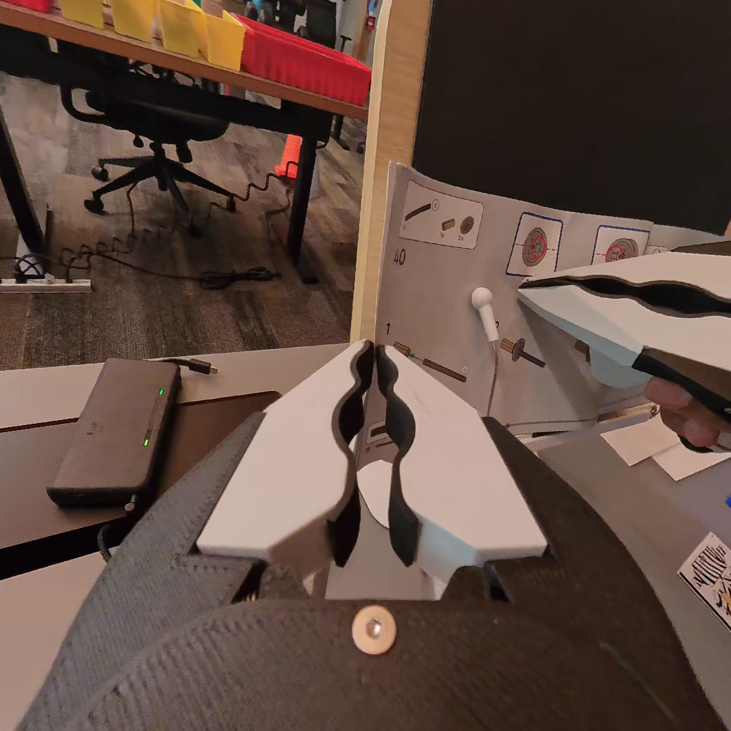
What's the distance from my viewpoint to the dark divider panel at (582, 76)? I need it in centimeters. No need to be exact.
17

I'd like the distance from the camera to the point at (161, 273). I need it in centimeters. No need to be exact.
159

Of the black power bank at (114, 430) and the open instruction booklet at (445, 293), which is a longer way from the camera?
black power bank

depth from camera for the point at (427, 118)
I need it in centimeters. No need to be exact.
15

Roughly how far is the open instruction booklet at (445, 293) from the dark divider panel at (582, 76) in the actual scene? I need it in centimeters. No need to be exact.
12

